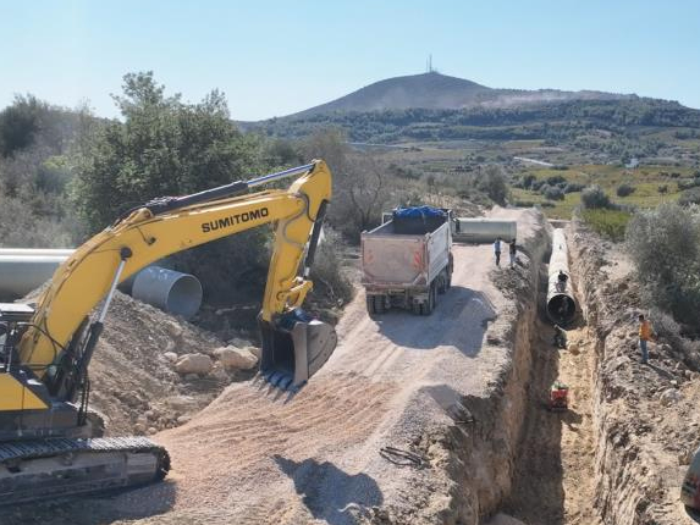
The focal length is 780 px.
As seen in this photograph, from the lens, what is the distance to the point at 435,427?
14.2 meters

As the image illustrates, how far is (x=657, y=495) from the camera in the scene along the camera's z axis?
39.1 feet

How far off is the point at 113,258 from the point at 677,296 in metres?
19.4

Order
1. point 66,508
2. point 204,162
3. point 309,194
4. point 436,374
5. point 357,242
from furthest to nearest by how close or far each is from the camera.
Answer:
point 357,242
point 204,162
point 436,374
point 309,194
point 66,508

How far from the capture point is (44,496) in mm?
11393

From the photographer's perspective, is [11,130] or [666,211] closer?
[666,211]

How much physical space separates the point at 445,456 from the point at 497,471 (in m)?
2.69

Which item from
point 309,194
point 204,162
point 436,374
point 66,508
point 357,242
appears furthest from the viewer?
point 357,242

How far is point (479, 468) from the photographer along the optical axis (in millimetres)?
14398

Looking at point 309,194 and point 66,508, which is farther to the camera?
point 309,194

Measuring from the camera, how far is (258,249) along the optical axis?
26.6m

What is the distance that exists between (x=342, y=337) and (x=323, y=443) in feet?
25.5

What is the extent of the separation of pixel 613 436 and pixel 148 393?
31.5ft

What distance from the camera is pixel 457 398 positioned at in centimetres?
1581

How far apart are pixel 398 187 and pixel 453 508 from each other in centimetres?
4140

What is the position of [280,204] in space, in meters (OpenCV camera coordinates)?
(-1.17, -0.99, 13.64)

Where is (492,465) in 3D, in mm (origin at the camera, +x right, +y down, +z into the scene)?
(2821, 4021, 15237)

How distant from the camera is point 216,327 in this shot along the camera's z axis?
865 inches

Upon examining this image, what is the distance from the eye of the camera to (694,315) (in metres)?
24.5

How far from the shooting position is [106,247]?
11.8 meters

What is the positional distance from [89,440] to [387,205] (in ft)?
102

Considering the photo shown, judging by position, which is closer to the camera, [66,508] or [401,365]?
[66,508]

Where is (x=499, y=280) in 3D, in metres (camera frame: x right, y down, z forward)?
(5.41, 0.64, 28.07)
